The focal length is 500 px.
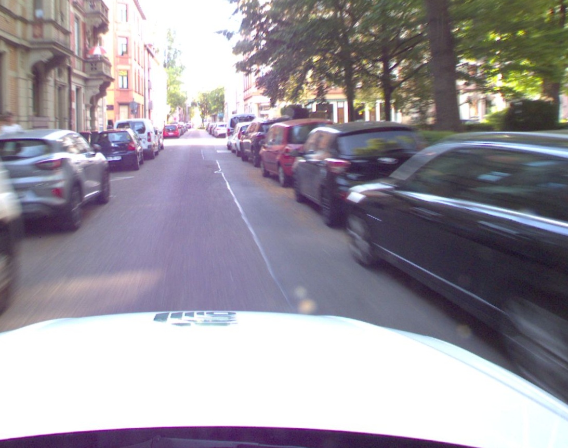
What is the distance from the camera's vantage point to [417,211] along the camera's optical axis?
4443mm

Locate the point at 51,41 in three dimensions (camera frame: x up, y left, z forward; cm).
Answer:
(643, 847, 1639)

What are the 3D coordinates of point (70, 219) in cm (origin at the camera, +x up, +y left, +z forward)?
(3, 316, 712)

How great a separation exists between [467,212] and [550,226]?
2.14ft

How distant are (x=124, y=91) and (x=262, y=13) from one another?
2714 centimetres

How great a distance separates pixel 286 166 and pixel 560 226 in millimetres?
9311

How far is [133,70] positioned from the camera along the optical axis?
46584mm

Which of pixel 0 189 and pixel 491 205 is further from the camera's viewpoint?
pixel 0 189

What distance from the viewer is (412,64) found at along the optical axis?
27.6 m

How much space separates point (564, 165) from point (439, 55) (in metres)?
13.0

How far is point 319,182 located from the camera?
8167mm

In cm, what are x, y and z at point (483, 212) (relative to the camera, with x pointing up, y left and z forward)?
(11, -123, 359)

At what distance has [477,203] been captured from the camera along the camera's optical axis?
3.73 meters

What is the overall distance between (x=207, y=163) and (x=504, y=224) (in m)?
15.7

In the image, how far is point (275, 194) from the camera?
1090 cm

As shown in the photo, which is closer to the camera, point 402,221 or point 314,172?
point 402,221

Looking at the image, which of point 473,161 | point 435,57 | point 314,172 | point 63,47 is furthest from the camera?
point 63,47

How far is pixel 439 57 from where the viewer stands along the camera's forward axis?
15.1m

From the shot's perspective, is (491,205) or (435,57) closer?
(491,205)

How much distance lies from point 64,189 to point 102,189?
277cm

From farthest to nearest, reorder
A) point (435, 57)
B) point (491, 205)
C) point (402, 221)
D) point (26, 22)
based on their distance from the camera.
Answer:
point (26, 22) > point (435, 57) > point (402, 221) > point (491, 205)

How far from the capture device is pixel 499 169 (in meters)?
3.63

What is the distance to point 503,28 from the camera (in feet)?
58.9
